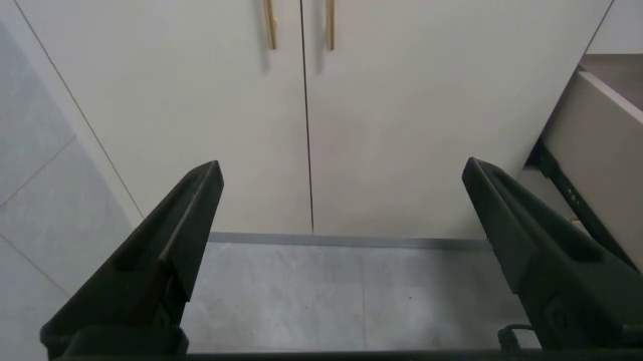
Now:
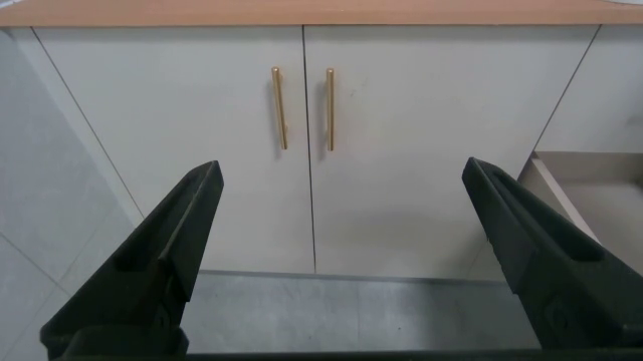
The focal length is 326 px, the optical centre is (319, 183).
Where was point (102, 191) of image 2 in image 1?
[57, 120]
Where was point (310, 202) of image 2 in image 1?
[307, 134]
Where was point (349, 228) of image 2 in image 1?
[352, 171]
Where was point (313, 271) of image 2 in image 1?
[311, 231]
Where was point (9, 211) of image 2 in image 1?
out of view
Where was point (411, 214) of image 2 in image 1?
[426, 150]
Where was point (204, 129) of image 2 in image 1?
[174, 28]
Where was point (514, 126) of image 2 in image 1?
[560, 19]
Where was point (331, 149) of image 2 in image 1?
[331, 50]
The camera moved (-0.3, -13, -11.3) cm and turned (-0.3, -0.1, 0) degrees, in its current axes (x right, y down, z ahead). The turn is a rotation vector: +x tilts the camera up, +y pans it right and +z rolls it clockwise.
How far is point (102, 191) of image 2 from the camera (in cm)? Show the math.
Same point in image 1: (57, 120)
Lens distortion: small
With the camera's turn undone = (57, 120) rotated by (0.3, 0.1, 0) degrees = (58, 118)
Parallax in y = 118 - 191 = -73 px
Pixels from centre = 118 - 183 = -65 px
Depth = (focal length * move down - pixels from centre * move ahead) / parallax = (326 * (-13) - (-65) * (-11.3)) / (-73) = (-4238 - 734.5) / (-73) = -4972.5 / (-73) = 68.1 cm
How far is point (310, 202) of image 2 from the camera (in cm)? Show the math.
Same point in image 1: (307, 134)
Lens distortion: small
With the camera's turn undone = (307, 134) rotated by (0.3, 0.1, 0) degrees = (308, 132)
Parallax in y = 132 - 202 = -70 px
Pixels from centre = 132 - 183 = -51 px
Depth = (focal length * move down - pixels from centre * move ahead) / parallax = (326 * (-13) - (-51) * (-11.3)) / (-70) = (-4238 - 576.3) / (-70) = -4814.3 / (-70) = 68.8 cm
